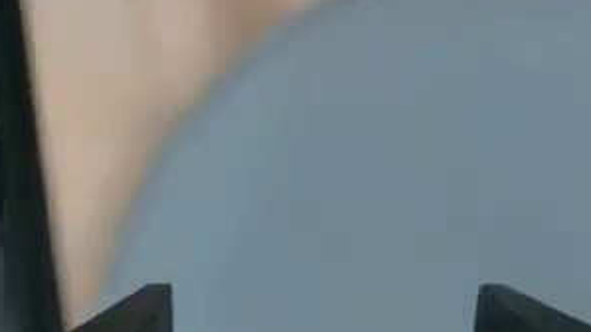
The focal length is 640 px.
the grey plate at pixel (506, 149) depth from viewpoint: 19.7 centimeters
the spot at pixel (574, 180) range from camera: 19.2 centimeters
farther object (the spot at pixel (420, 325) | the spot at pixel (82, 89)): the spot at pixel (82, 89)
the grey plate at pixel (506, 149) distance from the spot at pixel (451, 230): 3.0 centimeters
